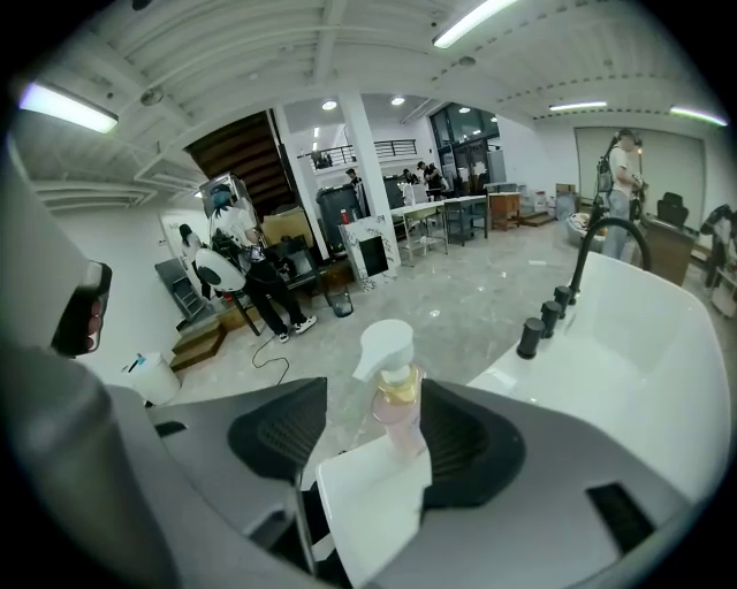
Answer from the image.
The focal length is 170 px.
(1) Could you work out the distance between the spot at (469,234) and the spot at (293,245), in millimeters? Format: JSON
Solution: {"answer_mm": 3221}
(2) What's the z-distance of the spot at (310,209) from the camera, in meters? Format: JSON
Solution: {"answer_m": 2.094}
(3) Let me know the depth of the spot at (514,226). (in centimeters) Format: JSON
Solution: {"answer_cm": 304.2}
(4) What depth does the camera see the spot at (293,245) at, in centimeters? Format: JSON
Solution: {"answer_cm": 160.6}
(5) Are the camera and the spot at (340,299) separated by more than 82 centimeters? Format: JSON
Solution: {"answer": true}
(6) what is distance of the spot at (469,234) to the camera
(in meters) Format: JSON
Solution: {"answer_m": 3.129}
